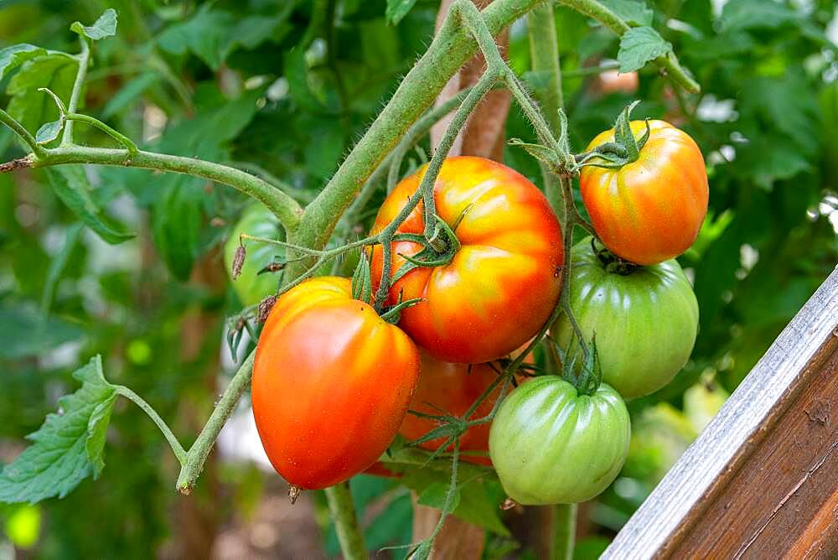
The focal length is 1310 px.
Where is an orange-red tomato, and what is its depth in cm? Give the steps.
Pixel: (329, 383)
Endpoints: (321, 487), (338, 277)
Span in the image = sqrt((338 - 321)^2 + (487 - 277)^2) = 211 px
Physical span: about 7.8 cm
Depth = focal length * physical span / span in the image = 1310 * 7.8 / 211 = 48.4 cm
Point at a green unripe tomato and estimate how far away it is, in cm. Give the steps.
Pixel: (632, 319)
Endpoints: (571, 251), (679, 370)
Span in the image = sqrt((679 - 571)^2 + (370 - 251)^2) = 161 px
Physical span: about 6.5 cm
Depth = focal length * physical span / span in the image = 1310 * 6.5 / 161 = 52.9 cm
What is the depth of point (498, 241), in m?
0.503
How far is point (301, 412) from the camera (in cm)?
48.0
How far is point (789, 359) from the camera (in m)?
0.475
